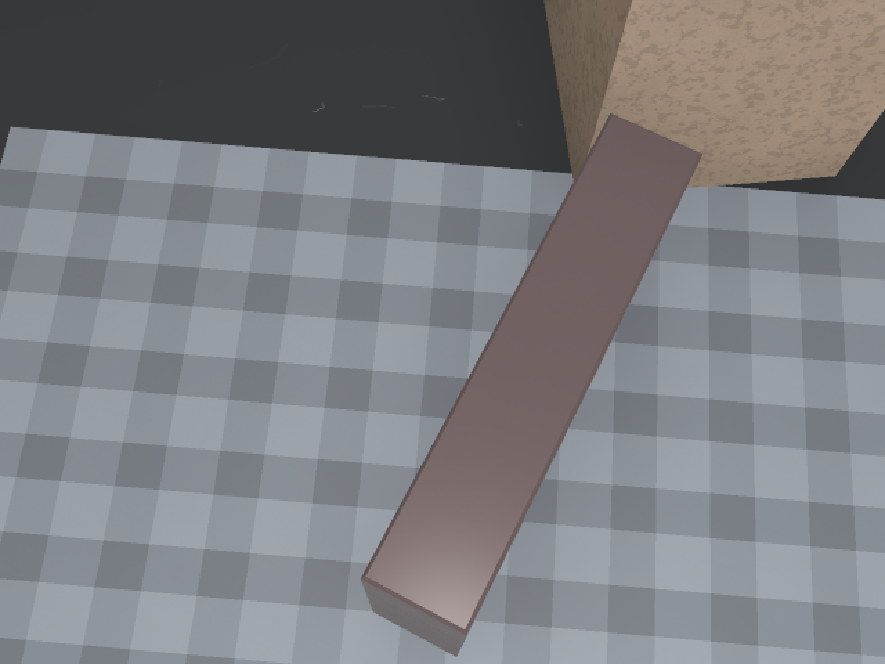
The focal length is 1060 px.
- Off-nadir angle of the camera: 21°
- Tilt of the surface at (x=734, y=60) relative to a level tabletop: 90°
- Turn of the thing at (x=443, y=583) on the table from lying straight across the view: 63°
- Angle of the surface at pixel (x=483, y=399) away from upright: 90°
